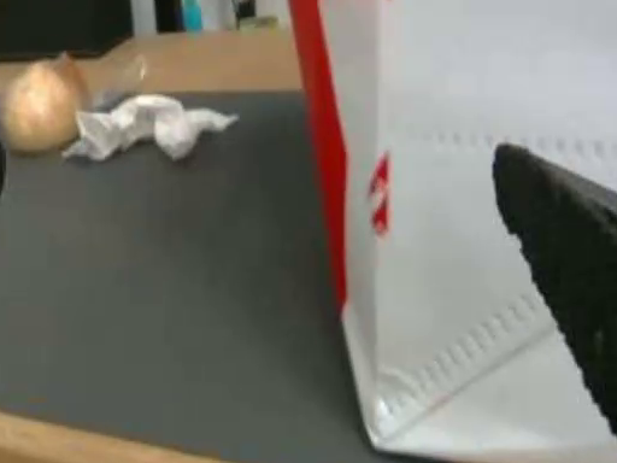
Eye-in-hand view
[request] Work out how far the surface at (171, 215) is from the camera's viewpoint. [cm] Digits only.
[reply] 40.4
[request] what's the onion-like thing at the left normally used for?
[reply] it's normally used in cooking to add flavour to food.
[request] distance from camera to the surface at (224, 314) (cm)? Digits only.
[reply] 31.5
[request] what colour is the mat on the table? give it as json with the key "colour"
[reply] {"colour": "dark grey"}
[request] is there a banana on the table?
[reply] no, there isn't one
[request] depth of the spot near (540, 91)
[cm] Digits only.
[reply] 19.2
